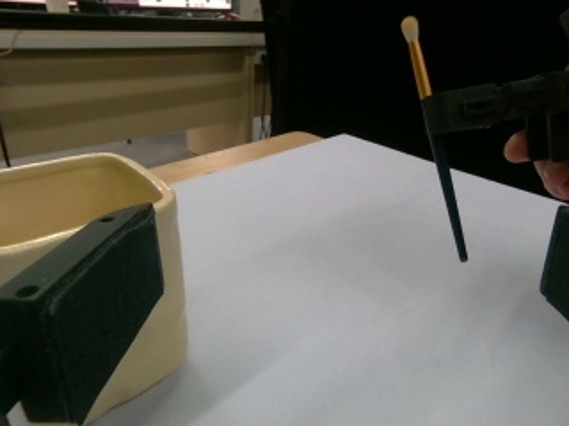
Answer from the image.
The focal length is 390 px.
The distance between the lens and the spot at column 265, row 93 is 6.4 ft.
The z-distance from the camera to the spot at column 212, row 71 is 5.7 ft.
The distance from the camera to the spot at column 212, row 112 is 6.1 ft.
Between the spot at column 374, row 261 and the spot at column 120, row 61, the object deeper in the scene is the spot at column 120, row 61.
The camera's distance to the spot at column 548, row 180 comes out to 0.8 ft.
